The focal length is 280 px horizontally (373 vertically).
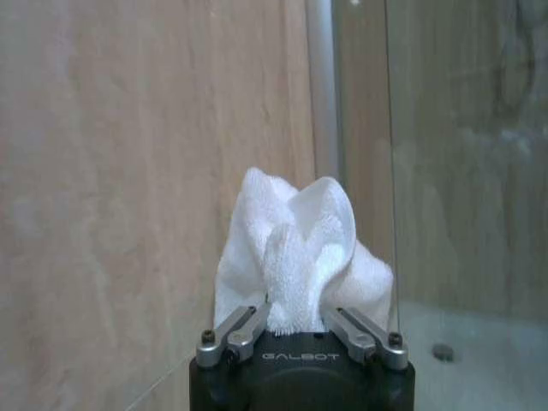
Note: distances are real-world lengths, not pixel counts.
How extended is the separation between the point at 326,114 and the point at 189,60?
272 millimetres

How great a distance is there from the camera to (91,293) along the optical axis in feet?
0.626

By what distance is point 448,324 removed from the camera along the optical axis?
0.447 m

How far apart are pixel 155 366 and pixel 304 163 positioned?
0.303 meters

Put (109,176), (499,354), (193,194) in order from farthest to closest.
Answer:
(499,354)
(193,194)
(109,176)

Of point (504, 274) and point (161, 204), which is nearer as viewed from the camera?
point (161, 204)

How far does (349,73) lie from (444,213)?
0.747ft

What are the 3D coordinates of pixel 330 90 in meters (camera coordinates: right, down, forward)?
(0.089, -0.148, 0.471)

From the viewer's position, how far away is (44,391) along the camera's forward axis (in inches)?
6.71

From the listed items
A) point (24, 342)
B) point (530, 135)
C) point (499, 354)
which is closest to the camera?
point (24, 342)

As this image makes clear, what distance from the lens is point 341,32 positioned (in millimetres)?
470

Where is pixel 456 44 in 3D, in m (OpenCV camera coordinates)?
(0.255, -0.176, 0.400)

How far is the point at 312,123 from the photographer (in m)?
0.475

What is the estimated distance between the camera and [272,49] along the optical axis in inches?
14.60

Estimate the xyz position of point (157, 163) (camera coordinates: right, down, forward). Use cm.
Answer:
(-9.9, -2.8, 23.1)

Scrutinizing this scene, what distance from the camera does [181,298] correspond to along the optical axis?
0.253 meters

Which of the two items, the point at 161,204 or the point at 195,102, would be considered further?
the point at 195,102

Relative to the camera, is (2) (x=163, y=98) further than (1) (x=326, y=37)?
No

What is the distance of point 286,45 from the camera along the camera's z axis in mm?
401

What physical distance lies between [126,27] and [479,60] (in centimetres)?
43.7

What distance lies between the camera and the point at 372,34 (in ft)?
1.486

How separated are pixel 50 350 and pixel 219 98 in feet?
0.680

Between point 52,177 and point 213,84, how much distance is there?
15.5 cm
